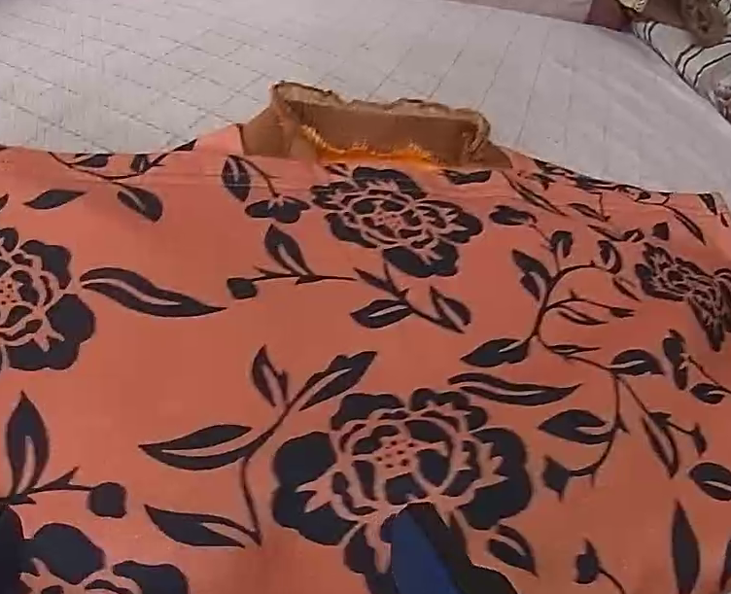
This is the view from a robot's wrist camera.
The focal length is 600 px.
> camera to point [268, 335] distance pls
approximately 8.0 in
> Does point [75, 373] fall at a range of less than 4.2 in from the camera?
nope
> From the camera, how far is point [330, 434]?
approximately 7.1 in
